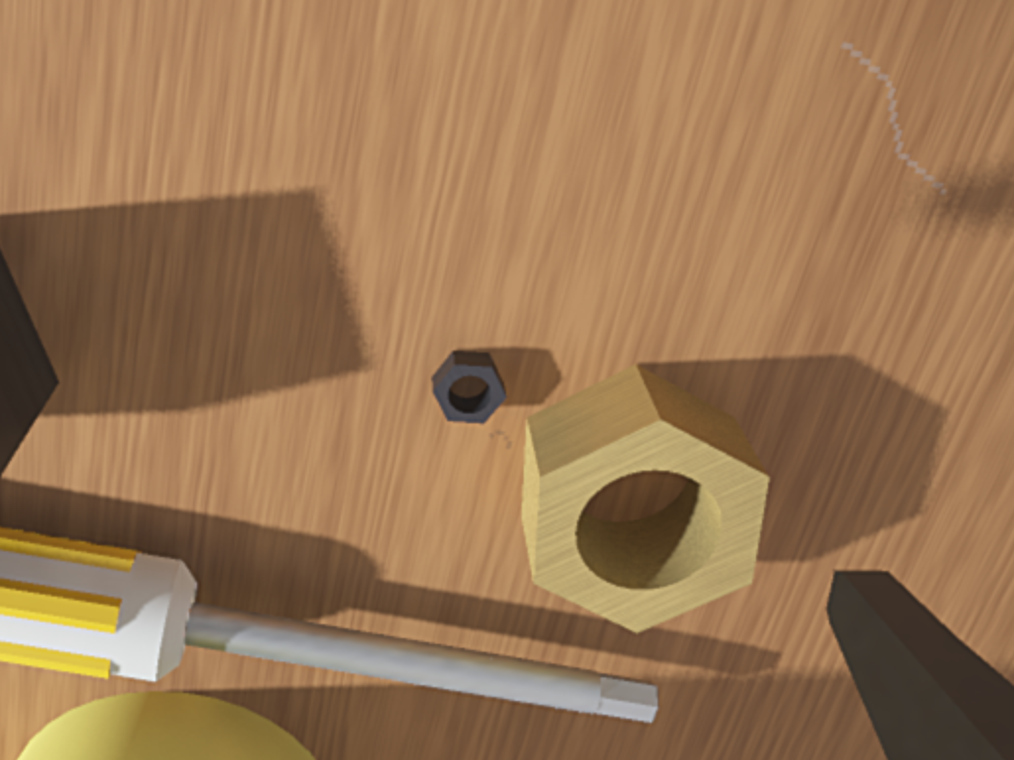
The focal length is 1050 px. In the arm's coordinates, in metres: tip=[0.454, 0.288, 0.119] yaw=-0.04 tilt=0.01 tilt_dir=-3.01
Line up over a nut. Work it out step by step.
Nut: at (475, 404)
Spot straight below the gripper: (325, 270)
Gap right in the image ≈ 0.023 m
Gap up in the image ≈ -0.021 m
Image right, in the arm's axes = (cos(yaw), sin(yaw)) = (cos(-0.04), sin(-0.04)) = (0.999, -0.040)
Image up, in the arm's axes = (-sin(yaw), cos(yaw)) = (0.040, 0.999)
Move = gap right * image right + gap up * image up = 0.023 * (0.999, -0.040) + (-0.021) * (0.040, 0.999) = (0.022, -0.022) m
Target = tip + move = (0.454, 0.288) + (0.022, -0.022) = (0.476, 0.266) m
Length of the move = sqrt(0.022^2 + (-0.022)^2) = 0.031 m
Already lined up (within 0.02 m)? 0.031 >= 0.02, so no
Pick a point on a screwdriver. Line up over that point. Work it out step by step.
Screwdriver: at (91, 609)
Spot straight below the gripper: (325, 270)
Gap right in the image ≈ -0.034 m
Gap up in the image ≈ -0.048 m
Image right, in the arm's axes = (cos(yaw), sin(yaw)) = (cos(-0.04), sin(-0.04)) = (0.999, -0.040)
Image up, in the arm's axes = (-sin(yaw), cos(yaw)) = (0.040, 0.999)
Move = gap right * image right + gap up * image up = -0.034 * (0.999, -0.040) + (-0.048) * (0.040, 0.999) = (-0.036, -0.047) m
Target = tip + move = (0.454, 0.288) + (-0.036, -0.047) = (0.418, 0.241) m
Length of the move = sqrt((-0.036)^2 + (-0.047)^2) = 0.059 m
Already lined up (within 0.02 m)? 0.059 >= 0.02, so no
